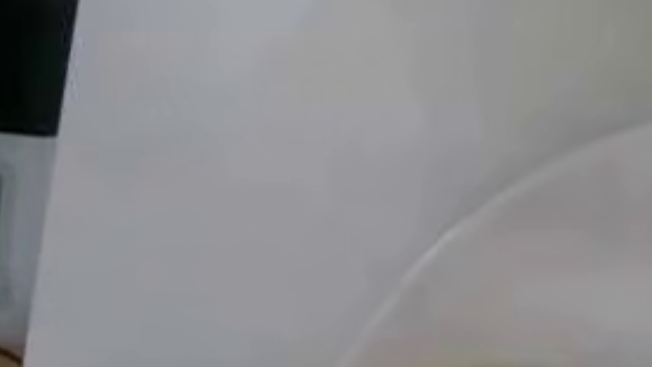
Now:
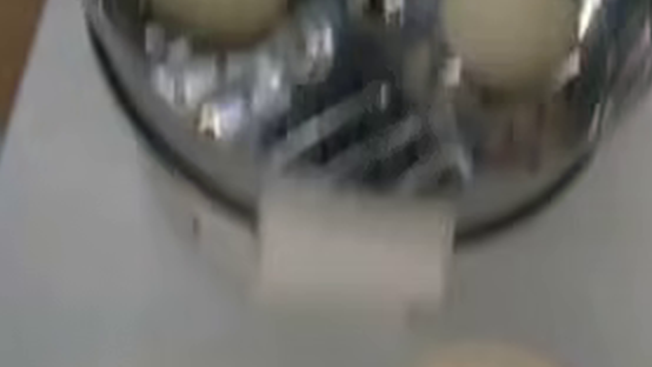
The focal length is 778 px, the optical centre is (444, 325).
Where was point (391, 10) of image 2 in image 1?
out of view
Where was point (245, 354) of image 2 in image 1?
out of view
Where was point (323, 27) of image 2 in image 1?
out of view
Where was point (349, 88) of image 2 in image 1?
out of view
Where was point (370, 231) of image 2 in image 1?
out of view
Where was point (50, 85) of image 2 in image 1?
out of view
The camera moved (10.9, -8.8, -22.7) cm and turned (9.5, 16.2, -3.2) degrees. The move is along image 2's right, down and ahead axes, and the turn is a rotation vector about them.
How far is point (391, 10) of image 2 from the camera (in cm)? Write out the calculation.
In image 1: out of view, so can't triangulate
Depth ≈ 42.6 cm
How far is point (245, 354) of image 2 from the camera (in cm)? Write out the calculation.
In image 1: out of view, so can't triangulate
Depth ≈ 51.0 cm
